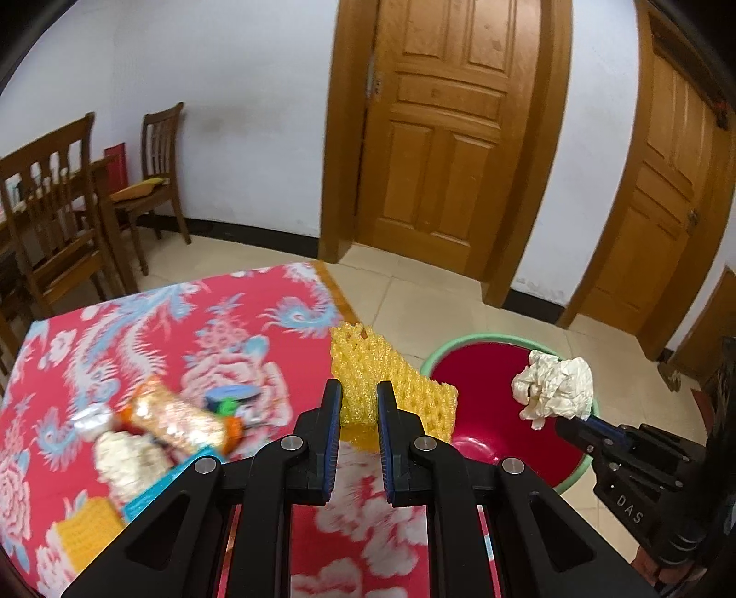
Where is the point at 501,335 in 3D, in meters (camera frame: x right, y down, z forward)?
(0.202, 0.029, 0.375)

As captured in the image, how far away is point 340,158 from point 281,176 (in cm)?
33.1

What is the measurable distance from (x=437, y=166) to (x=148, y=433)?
146.3cm

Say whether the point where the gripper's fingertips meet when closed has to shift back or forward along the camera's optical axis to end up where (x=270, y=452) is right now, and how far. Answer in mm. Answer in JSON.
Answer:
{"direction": "back", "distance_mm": 63}

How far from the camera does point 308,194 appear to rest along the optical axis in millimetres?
1289

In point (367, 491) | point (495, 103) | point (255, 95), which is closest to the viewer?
point (367, 491)

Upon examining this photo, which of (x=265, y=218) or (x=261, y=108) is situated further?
(x=265, y=218)

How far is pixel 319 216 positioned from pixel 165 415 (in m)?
1.308

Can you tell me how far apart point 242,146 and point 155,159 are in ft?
2.155

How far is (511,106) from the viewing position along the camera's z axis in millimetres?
904

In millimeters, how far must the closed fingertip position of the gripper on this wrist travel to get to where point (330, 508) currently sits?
118

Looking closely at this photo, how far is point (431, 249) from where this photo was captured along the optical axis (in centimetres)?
151.0

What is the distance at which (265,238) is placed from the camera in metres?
1.509

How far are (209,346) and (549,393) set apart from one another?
0.315 meters

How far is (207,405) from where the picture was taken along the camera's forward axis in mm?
199

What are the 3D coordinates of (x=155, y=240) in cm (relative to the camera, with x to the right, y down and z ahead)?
(-145.1, -52.1, 156.3)

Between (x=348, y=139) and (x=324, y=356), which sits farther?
(x=348, y=139)

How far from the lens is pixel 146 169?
125.7 cm

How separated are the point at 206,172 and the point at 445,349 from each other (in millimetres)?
1659

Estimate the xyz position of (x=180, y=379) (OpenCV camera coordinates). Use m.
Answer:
(-0.184, 0.065, 0.241)

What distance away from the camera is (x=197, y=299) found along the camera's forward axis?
1.105 ft

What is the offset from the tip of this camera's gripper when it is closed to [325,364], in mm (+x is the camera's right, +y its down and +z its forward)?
(-36, 15, 150)

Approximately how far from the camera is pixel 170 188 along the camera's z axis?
1256 millimetres

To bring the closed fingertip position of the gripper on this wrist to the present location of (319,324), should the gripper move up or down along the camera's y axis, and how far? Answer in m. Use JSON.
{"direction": "up", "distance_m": 0.023}

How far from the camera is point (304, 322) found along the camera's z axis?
1.065ft

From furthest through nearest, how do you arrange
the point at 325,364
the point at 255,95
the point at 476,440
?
the point at 255,95 > the point at 476,440 > the point at 325,364
